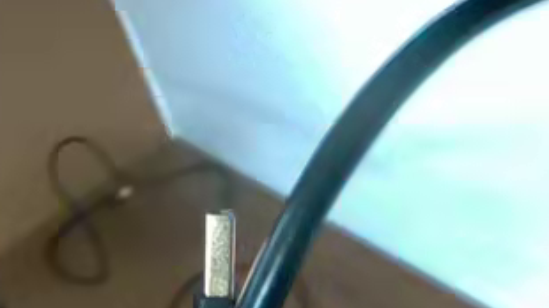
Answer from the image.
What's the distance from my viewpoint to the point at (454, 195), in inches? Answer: 19.4 inches.
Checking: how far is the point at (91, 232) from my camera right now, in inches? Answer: 31.1 inches.
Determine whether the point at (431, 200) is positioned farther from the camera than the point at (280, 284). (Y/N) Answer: Y.
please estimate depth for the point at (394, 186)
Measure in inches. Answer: 21.8 inches.
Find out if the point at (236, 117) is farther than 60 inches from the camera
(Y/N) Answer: N.
